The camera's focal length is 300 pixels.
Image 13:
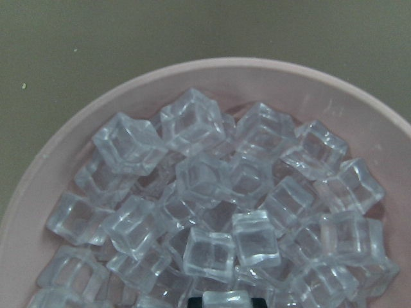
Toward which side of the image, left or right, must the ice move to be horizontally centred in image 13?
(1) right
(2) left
(1)
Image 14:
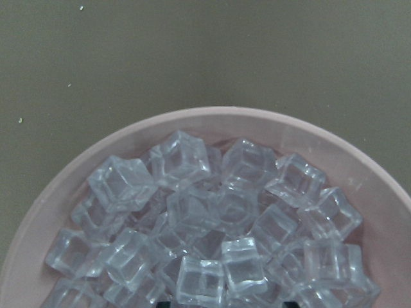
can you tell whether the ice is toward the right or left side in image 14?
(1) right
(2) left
(2)
